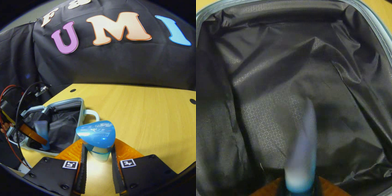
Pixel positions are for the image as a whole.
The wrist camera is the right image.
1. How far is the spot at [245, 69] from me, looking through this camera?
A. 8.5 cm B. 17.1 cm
B. 17.1 cm
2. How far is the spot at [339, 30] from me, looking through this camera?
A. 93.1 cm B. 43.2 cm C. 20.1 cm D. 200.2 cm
C. 20.1 cm
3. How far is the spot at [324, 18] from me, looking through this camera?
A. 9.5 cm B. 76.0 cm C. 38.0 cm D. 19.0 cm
D. 19.0 cm
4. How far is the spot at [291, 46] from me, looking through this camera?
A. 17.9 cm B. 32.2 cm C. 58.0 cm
A. 17.9 cm
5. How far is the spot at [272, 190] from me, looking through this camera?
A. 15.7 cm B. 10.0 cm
B. 10.0 cm
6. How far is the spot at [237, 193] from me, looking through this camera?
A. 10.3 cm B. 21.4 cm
A. 10.3 cm
